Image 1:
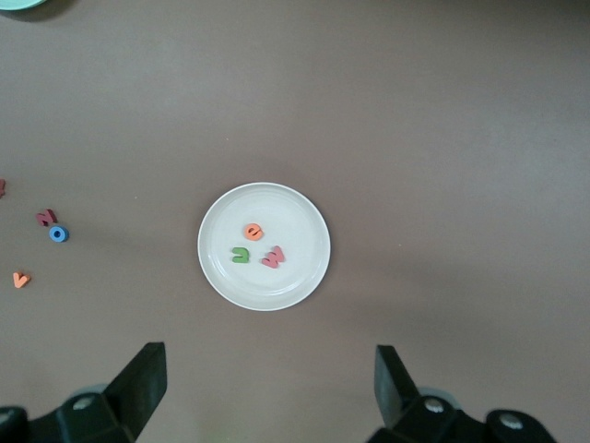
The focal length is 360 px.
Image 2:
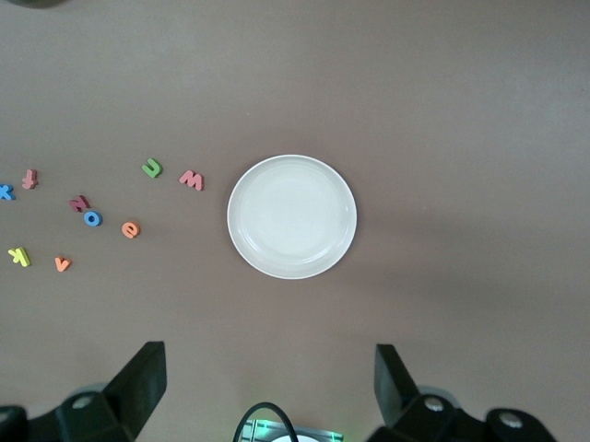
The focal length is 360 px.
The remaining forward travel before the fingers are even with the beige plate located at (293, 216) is 41 cm.
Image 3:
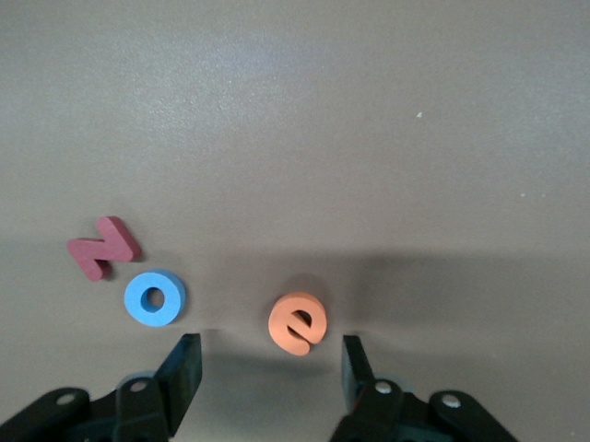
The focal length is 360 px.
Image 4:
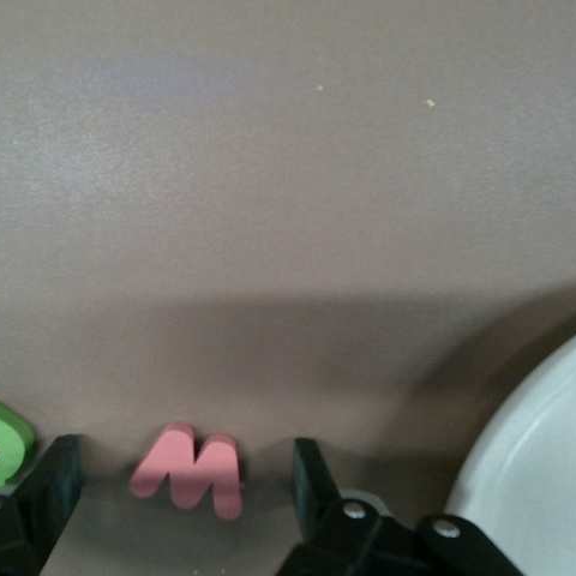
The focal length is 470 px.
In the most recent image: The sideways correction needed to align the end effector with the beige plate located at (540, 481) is 11 cm to the right.
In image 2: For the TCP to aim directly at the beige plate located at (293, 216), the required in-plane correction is 1 cm to the right and 2 cm up.
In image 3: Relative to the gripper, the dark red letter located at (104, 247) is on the left.
